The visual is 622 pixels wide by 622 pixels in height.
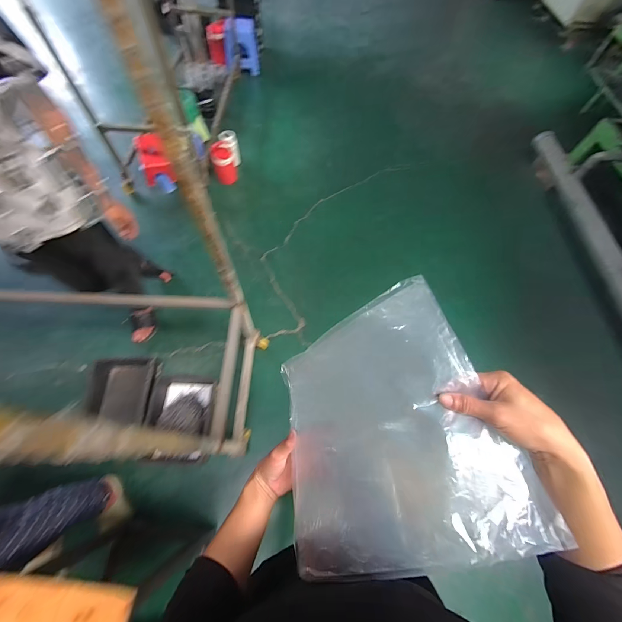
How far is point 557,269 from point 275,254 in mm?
1648

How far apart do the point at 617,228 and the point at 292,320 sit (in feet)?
6.529

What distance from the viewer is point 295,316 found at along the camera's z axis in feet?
5.154

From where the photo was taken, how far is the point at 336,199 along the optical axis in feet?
6.022

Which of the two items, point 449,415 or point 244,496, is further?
point 244,496

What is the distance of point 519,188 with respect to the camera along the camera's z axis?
193.3 centimetres

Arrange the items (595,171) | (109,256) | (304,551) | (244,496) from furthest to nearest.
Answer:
1. (595,171)
2. (109,256)
3. (244,496)
4. (304,551)

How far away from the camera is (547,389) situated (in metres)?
1.689

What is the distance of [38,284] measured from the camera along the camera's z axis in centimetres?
148.4

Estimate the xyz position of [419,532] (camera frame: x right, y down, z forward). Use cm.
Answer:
(11.6, 23.6, 30.3)

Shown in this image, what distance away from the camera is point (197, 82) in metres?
2.206

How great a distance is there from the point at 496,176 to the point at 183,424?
8.031 feet

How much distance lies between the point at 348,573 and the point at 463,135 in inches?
111.26

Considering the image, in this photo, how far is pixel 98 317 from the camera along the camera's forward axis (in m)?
1.507

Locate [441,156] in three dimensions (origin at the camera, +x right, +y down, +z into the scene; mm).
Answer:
(1001, -1187, 2182)

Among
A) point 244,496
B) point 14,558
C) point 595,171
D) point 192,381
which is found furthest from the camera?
point 595,171

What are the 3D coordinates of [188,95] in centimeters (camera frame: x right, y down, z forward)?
(-73.6, -129.7, 171.7)

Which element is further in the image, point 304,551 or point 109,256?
point 109,256

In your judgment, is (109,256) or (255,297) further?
(255,297)

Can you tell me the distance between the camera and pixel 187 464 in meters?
1.157

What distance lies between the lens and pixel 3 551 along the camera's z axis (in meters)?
0.620

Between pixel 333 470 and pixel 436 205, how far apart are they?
183.7cm

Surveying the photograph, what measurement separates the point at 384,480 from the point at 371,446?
0.040m
